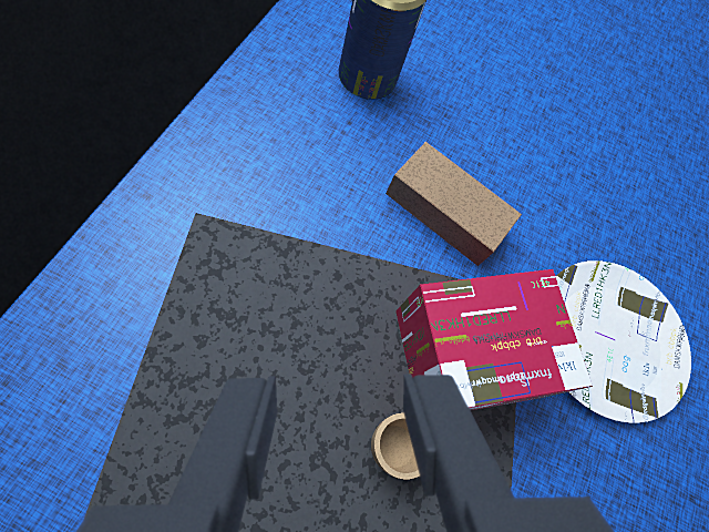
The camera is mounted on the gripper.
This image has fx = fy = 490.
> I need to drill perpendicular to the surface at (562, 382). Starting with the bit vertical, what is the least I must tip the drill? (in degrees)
0°
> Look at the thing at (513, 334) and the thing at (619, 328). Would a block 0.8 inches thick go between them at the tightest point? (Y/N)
N
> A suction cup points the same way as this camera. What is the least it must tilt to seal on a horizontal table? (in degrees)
24°
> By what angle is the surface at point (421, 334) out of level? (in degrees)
90°
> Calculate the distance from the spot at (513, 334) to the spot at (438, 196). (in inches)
5.9 inches
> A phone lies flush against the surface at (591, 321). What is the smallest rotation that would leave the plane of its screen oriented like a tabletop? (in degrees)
0°
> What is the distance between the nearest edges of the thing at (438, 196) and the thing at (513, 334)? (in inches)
1.4 inches
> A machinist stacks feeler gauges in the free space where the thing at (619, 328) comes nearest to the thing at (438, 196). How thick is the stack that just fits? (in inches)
2.5 inches
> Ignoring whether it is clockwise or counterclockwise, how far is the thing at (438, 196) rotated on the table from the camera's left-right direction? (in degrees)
38°
